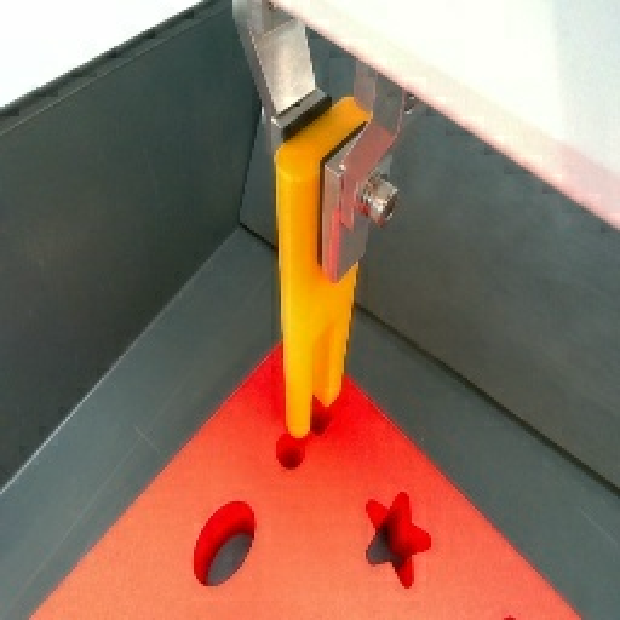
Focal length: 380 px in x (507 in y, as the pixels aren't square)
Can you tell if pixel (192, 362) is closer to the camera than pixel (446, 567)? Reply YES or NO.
NO.
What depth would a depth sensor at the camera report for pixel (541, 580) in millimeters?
203
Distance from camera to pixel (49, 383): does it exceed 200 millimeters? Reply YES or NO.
YES.
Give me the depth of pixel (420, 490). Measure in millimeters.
222
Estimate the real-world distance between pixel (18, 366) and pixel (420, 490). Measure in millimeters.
264
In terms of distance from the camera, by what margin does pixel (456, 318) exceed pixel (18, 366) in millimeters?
66
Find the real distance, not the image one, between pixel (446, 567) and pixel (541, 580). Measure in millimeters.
52
